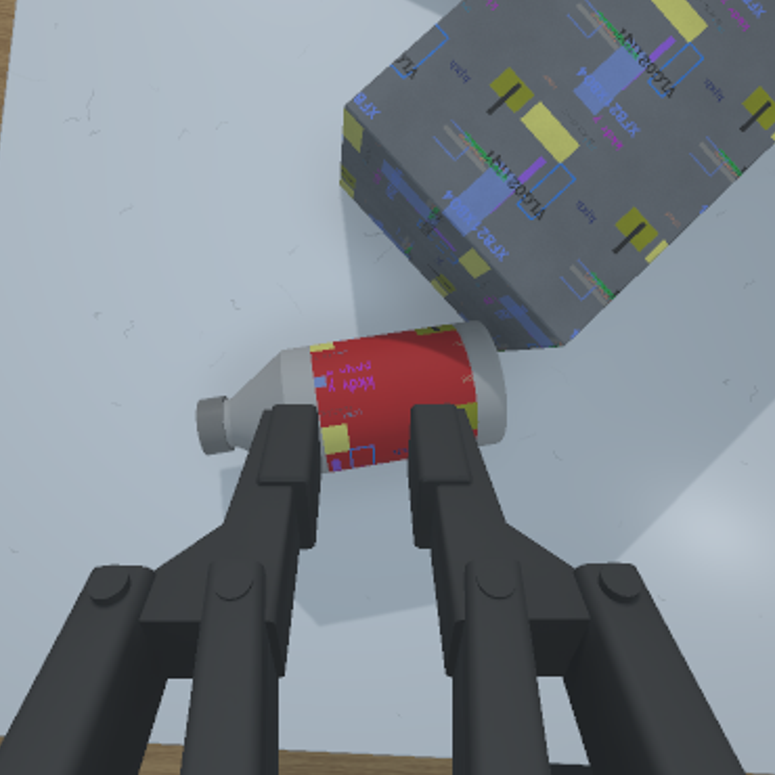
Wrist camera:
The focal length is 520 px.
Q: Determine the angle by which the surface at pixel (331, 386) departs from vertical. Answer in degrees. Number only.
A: 69
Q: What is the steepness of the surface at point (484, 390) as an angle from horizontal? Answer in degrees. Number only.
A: 3
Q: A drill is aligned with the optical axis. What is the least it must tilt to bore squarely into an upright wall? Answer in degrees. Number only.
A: 83
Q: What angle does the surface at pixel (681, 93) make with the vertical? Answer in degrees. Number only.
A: 90
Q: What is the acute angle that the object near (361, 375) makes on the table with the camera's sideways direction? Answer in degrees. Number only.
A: 9
